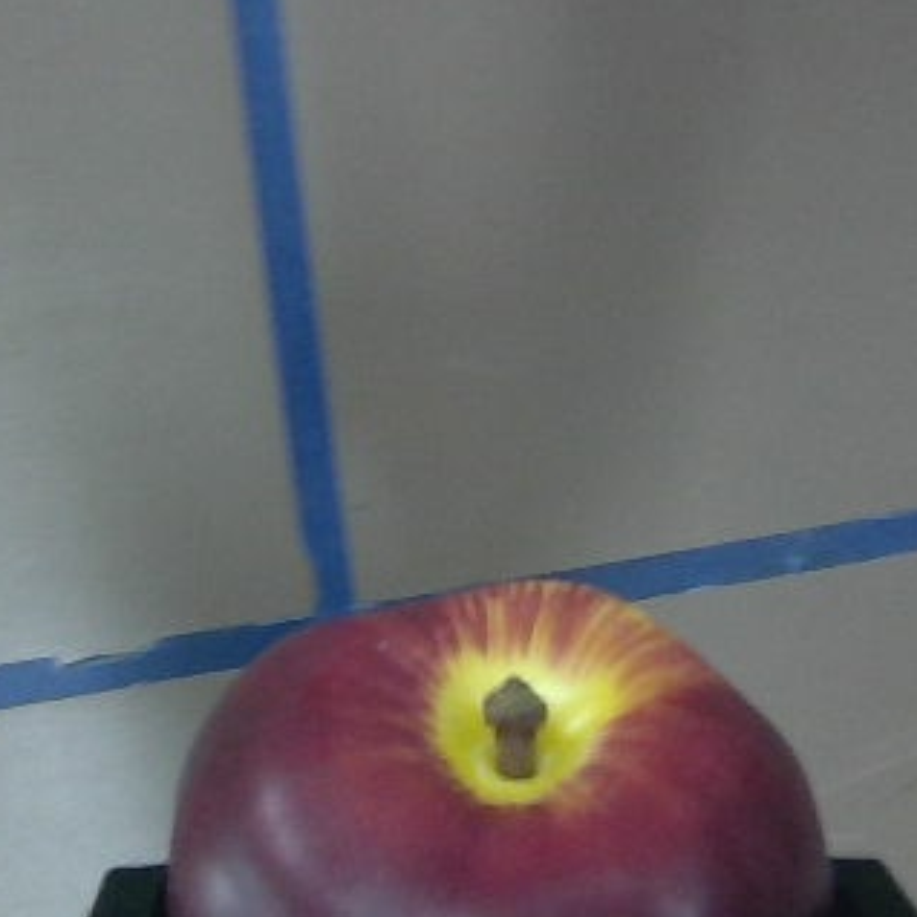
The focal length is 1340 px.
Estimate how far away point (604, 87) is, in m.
0.281
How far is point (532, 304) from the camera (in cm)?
28.8
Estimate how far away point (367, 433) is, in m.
0.291
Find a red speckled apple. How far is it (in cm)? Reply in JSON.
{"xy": [497, 878], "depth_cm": 12.7}
